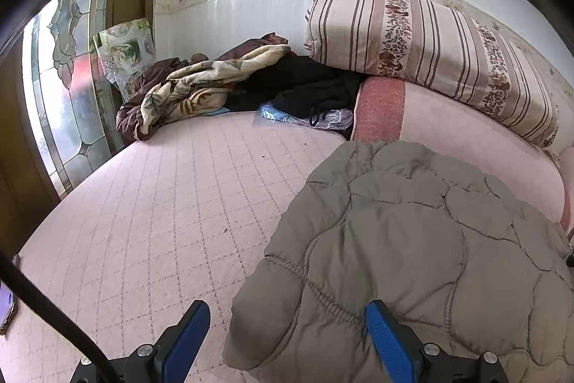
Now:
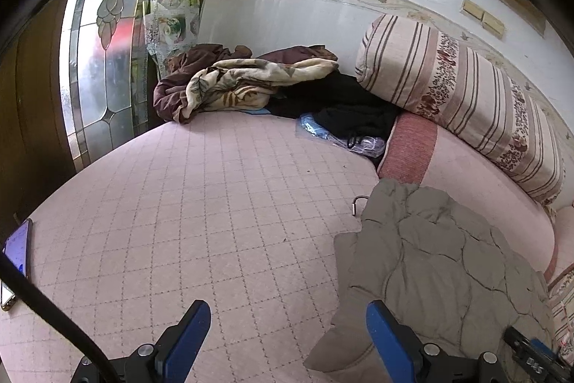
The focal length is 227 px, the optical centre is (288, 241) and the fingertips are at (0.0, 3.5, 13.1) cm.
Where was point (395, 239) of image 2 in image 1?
[340, 195]
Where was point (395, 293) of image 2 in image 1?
[323, 258]
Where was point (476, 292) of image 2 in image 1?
[474, 243]
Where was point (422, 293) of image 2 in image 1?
[369, 253]
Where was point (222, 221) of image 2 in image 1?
[165, 224]
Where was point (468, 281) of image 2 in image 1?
[460, 230]
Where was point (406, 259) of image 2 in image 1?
[349, 214]
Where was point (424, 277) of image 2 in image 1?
[374, 232]
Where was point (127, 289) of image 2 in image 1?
[81, 301]
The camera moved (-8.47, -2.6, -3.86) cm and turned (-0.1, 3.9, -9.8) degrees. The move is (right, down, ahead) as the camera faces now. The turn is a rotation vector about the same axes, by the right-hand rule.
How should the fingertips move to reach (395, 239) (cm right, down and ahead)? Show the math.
Match in image 1: (340, 195)
Lens distortion: too large to triangulate
Depth ≈ 22.5 cm
Right of the camera ≈ 11.5 cm
Down from the camera ≈ -0.2 cm
Offset = (right, down, depth) − fingertips = (11.5, -0.2, 22.5) − (0.0, 3.5, 13.1) = (11.5, -3.7, 9.4) cm
If I closed now, would that point be between the fingertips? no
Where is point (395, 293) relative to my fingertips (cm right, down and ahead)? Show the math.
Match in image 1: (323, 258)
Lens distortion: too large to triangulate
Depth ≈ 17.0 cm
Right of the camera ≈ 8.9 cm
Down from the camera ≈ 4.3 cm
Offset = (right, down, depth) − fingertips = (8.9, 4.3, 17.0) − (0.0, 3.5, 13.1) = (8.9, 0.8, 3.9) cm
If I closed now, would that point be between the fingertips? no
